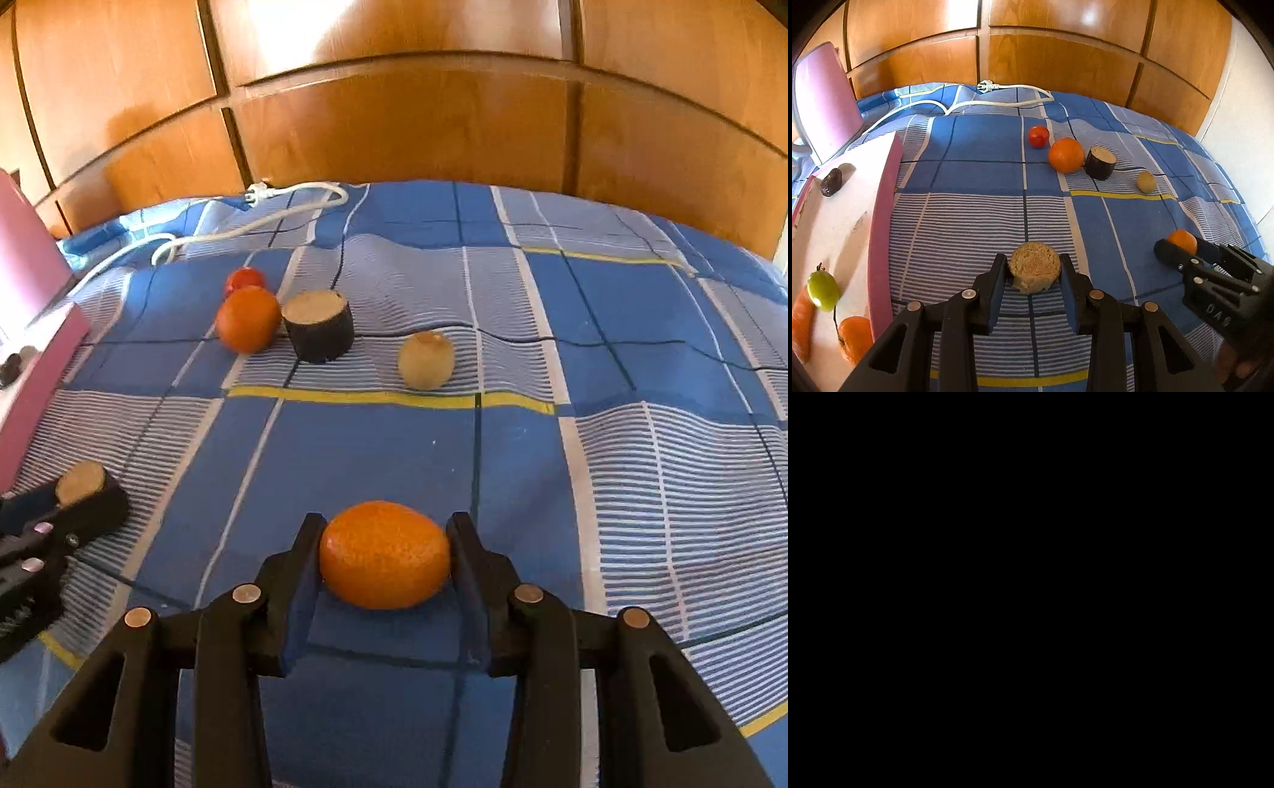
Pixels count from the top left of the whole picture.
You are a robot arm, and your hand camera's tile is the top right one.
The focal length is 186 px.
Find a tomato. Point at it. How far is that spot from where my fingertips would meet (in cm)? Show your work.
Where the fingertips would meet: at (1031, 258), depth ≈ 13.1 cm
Tomato: at (1038, 137), depth ≈ 20.9 cm
Ahead = object depth - fingertip depth = 20.9 - 13.1 = 7.8 cm
Right of the fingertips ≈ 0.9 cm
Down from the fingertips ≈ -12.2 cm
Straight-line distance = sqrt(ahead^2 + right^2 + down^2) = sqrt(7.8^2 + 0.9^2 + (-12.2)^2) = 14.5 cm
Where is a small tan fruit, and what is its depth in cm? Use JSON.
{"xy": [1146, 181], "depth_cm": 18.5}
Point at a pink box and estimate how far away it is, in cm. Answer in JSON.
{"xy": [882, 211], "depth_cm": 11.5}
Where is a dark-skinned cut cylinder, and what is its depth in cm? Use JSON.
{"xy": [1101, 163], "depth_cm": 18.2}
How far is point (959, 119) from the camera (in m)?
0.22
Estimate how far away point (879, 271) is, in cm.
8.6
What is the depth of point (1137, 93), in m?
0.36
